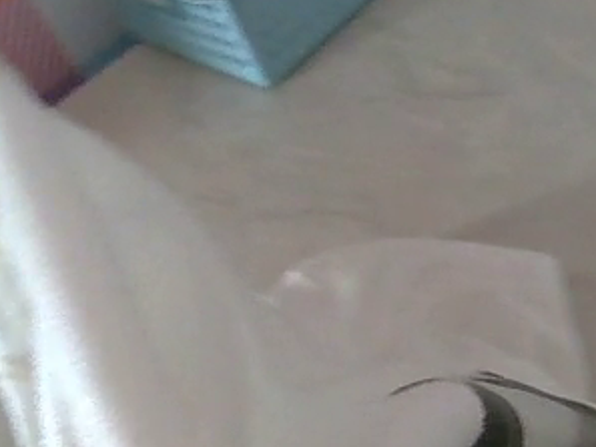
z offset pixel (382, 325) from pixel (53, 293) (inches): 11.4
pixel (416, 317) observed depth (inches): 15.6
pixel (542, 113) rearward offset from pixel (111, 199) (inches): 13.1
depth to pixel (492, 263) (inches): 15.9
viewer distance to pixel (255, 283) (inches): 17.8
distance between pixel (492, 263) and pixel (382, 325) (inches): 2.5
